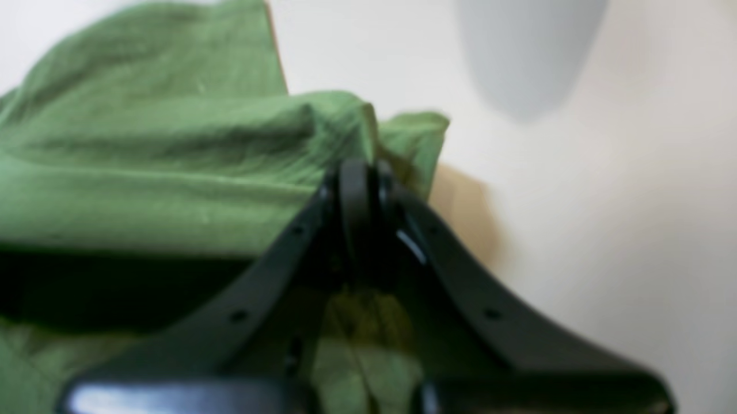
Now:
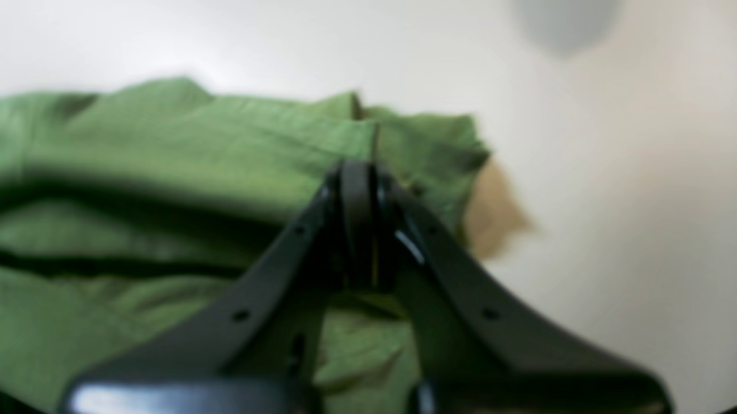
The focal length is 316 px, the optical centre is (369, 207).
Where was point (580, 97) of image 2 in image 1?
[538, 157]
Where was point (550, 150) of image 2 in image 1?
[506, 214]
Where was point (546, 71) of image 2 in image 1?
[505, 127]
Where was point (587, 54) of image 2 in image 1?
[546, 111]
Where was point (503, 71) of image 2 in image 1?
[460, 126]
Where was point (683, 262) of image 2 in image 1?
[641, 341]
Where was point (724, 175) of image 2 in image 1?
[684, 245]
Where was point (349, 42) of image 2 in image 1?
[299, 88]
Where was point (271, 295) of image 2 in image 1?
on the gripper
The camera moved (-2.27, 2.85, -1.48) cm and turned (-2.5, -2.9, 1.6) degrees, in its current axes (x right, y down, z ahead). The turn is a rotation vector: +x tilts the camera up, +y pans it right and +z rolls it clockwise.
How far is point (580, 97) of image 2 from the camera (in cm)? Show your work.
Same point in image 1: (538, 157)
Lens distortion: small
Without the rotation = (538, 157) rotated by (2.5, 2.9, -1.6) degrees = (559, 136)
Shift in y = 136 - 97 = 39 px
Pixels from centre = 136 - 207 = -71 px
Depth = (focal length * move down - pixels from centre * move ahead) / shift = (316 * 2.85 - (-71) * (-1.48)) / 39 = (900.6 - 105.08) / 39 = 795.52 / 39 = 20.4 cm
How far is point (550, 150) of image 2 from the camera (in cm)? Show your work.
Same point in image 1: (506, 214)
Lens distortion: small
Without the rotation = (506, 214) rotated by (2.5, 2.9, -1.6) degrees = (525, 196)
Shift in y = 196 - 150 = 46 px
Pixels from centre = 196 - 207 = -11 px
Depth = (focal length * move down - pixels from centre * move ahead) / shift = (316 * 2.85 - (-11) * (-1.48)) / 46 = (900.6 - 16.28) / 46 = 884.32 / 46 = 19.2 cm
